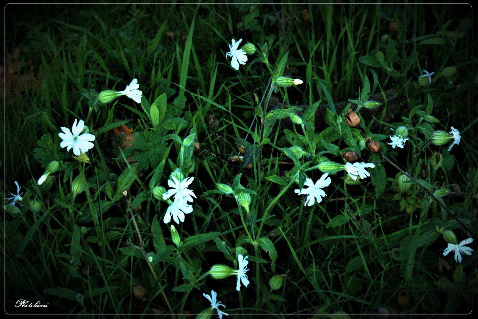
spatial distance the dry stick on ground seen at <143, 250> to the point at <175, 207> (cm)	3.9
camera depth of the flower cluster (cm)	37.2
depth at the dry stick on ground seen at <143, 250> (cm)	37.5
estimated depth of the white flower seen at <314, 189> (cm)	39.8
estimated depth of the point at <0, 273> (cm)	39.8
